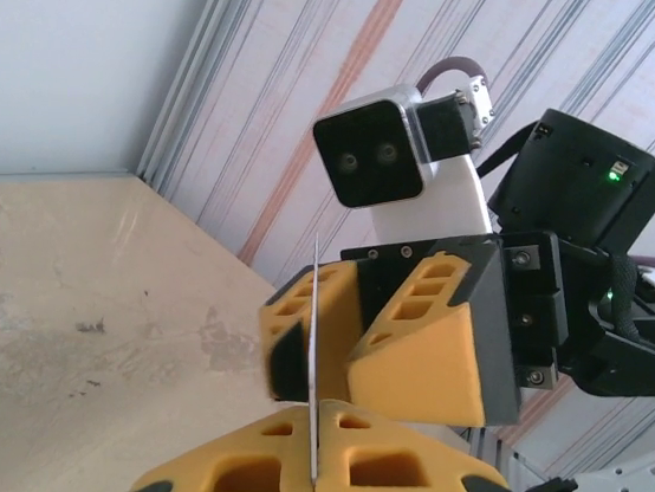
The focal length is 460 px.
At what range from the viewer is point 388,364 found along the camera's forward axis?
0.122 metres

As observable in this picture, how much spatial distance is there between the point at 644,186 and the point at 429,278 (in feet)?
0.479

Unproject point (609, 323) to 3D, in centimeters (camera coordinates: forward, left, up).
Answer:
(24.4, -14.7, -4.1)

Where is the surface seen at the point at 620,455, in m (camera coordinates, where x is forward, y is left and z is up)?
(0.671, -0.423, -0.304)

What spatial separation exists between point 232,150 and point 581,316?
0.684m

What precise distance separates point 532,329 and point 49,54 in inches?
28.87

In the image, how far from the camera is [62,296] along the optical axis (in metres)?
0.482

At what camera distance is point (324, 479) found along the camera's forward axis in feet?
0.206

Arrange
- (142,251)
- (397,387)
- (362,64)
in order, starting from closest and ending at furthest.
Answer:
1. (397,387)
2. (142,251)
3. (362,64)

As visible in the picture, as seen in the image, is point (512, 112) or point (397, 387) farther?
point (512, 112)

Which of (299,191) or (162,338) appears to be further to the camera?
(299,191)

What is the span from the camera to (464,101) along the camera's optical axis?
0.595 ft

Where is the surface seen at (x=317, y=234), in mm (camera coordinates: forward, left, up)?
(787, 18, 19)

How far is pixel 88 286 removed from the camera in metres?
0.516

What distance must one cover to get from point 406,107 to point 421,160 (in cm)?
2.2

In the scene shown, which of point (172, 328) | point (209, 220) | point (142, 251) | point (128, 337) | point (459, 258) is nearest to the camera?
point (459, 258)

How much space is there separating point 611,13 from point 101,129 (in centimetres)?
79.6

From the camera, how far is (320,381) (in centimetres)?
15.2

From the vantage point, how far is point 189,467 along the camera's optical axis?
6.6 centimetres

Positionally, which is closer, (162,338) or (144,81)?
(162,338)

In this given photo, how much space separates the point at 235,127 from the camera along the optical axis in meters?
0.812

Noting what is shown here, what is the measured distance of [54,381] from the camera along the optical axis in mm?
394

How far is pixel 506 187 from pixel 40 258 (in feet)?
1.649
